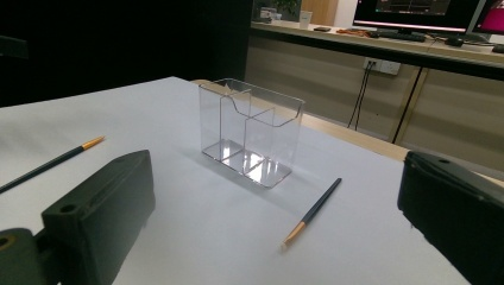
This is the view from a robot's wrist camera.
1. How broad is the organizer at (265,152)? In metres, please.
Approx. 0.130 metres
